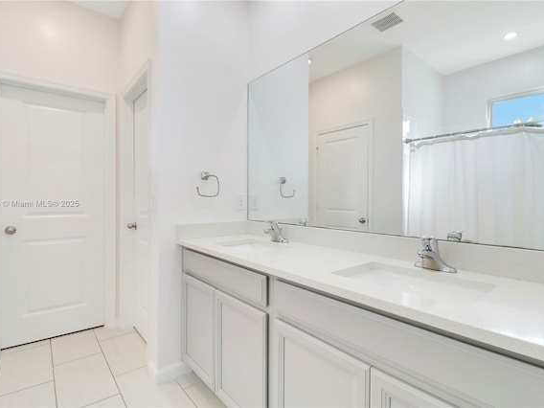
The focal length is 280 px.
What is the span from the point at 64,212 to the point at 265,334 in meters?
2.05

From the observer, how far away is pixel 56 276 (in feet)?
7.38

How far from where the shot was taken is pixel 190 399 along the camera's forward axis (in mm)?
1593

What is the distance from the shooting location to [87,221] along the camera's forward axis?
7.76ft

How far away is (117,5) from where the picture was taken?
2.29 meters

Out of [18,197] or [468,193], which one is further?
[18,197]

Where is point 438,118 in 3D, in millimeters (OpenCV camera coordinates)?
(697, -360, 1221)

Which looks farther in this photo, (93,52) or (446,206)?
(93,52)

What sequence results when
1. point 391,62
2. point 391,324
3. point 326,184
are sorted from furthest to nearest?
point 326,184 → point 391,62 → point 391,324

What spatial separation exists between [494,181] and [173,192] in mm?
1608

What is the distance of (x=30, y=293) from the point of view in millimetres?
2147

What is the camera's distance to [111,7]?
2.31 m

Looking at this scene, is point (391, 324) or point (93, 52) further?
point (93, 52)

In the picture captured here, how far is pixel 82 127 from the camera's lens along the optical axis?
2349mm

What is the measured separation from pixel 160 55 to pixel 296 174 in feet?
3.69

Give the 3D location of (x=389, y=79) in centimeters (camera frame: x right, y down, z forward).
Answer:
(57, -61, 141)

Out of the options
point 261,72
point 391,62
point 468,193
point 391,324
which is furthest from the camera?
point 261,72

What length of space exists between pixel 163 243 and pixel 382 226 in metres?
1.26

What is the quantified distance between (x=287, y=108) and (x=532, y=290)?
1.56 m

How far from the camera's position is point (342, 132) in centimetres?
158

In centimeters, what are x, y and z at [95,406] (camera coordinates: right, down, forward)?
(-96, 109, 150)

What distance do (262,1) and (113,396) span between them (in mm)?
2730

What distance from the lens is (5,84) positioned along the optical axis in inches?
80.3
